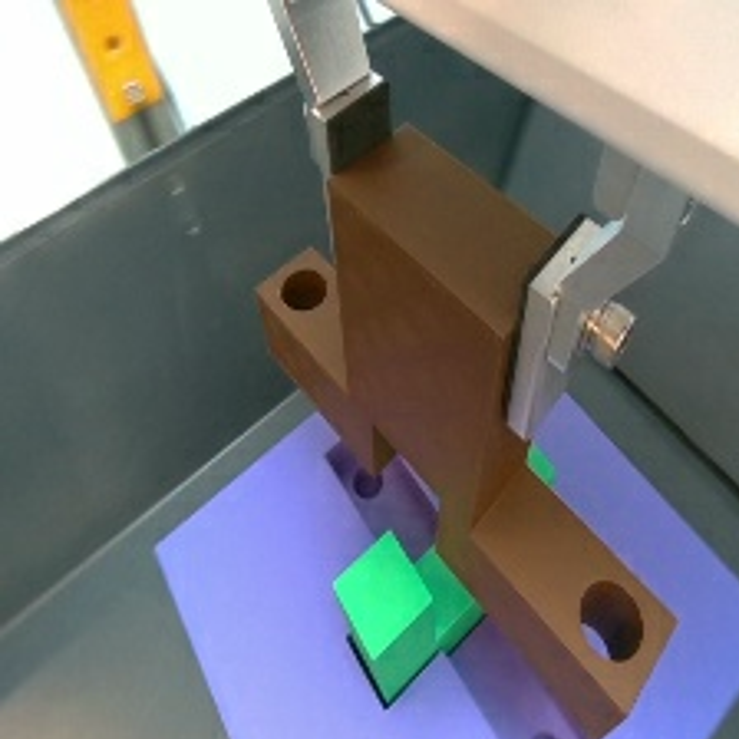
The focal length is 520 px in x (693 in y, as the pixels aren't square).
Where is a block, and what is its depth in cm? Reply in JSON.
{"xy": [387, 608], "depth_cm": 20.5}
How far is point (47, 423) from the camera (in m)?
0.296
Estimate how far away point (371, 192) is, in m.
0.134
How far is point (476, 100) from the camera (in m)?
0.384
